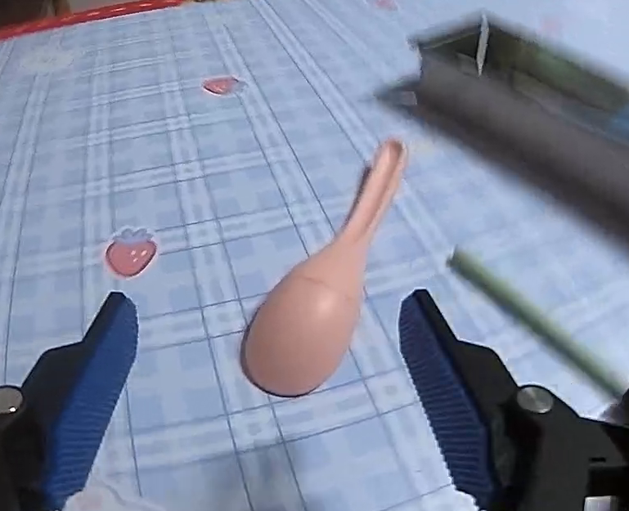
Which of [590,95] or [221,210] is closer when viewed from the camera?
[221,210]

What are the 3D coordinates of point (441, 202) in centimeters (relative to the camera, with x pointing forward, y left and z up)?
(25.5, -6.6, 2.6)

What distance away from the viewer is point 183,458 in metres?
0.161

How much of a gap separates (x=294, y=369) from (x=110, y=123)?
0.694 feet

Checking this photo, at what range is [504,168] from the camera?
276 millimetres

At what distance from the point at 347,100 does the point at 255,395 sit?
21.2 centimetres

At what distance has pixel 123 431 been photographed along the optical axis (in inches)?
6.51

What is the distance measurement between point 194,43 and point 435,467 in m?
0.359

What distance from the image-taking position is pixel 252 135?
292mm

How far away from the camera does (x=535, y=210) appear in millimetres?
252

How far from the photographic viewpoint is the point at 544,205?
0.254m

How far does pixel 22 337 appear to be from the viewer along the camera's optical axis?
18.7 cm

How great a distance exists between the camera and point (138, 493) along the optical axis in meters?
0.150

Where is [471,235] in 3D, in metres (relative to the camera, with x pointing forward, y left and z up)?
(0.238, -0.077, 0.008)

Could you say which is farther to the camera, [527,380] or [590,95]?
[590,95]

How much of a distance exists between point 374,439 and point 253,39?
0.334 meters

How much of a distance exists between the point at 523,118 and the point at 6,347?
288 mm

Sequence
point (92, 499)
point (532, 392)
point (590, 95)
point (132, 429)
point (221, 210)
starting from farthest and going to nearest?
point (590, 95)
point (221, 210)
point (132, 429)
point (92, 499)
point (532, 392)

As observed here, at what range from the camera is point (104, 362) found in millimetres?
97

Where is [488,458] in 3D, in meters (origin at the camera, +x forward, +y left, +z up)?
(0.069, -0.026, -0.031)

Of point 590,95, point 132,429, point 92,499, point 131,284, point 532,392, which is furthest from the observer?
point 590,95

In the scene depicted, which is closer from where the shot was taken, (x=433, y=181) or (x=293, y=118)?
(x=433, y=181)

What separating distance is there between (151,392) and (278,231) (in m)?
0.098
